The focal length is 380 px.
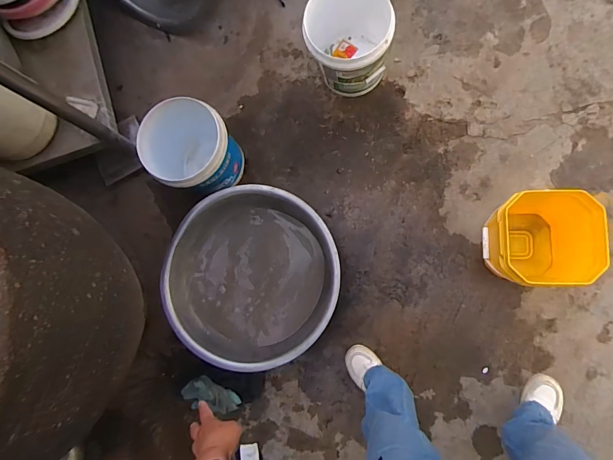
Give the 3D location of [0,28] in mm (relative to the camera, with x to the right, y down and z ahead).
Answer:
(-986, -650, 1278)

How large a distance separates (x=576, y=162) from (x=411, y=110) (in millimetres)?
552

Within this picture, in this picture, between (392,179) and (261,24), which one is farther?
(261,24)

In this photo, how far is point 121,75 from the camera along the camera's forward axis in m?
1.445

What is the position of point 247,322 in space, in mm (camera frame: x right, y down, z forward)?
(-188, 296, 1225)

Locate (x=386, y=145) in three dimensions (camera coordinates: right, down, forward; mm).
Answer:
(276, -290, 1280)

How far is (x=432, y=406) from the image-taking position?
3.692 ft

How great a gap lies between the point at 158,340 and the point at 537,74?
157.8 centimetres

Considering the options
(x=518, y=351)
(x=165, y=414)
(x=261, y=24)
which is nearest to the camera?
(x=518, y=351)

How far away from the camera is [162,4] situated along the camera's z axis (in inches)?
60.36

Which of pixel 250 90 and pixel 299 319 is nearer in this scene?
pixel 299 319

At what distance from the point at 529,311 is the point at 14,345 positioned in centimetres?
124.8

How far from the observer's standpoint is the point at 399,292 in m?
1.201

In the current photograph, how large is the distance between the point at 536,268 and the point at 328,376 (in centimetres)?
73.3

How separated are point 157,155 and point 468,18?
114.4 centimetres

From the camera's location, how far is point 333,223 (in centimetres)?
126.4

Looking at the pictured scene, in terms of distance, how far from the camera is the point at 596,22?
1206 mm

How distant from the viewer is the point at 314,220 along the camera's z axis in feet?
3.788

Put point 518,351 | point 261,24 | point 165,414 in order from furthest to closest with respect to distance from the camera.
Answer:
point 261,24
point 165,414
point 518,351

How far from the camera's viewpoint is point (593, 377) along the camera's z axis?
42.01 inches

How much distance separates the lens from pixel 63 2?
1.270m

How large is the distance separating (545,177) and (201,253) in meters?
1.138

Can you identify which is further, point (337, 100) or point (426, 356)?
point (337, 100)
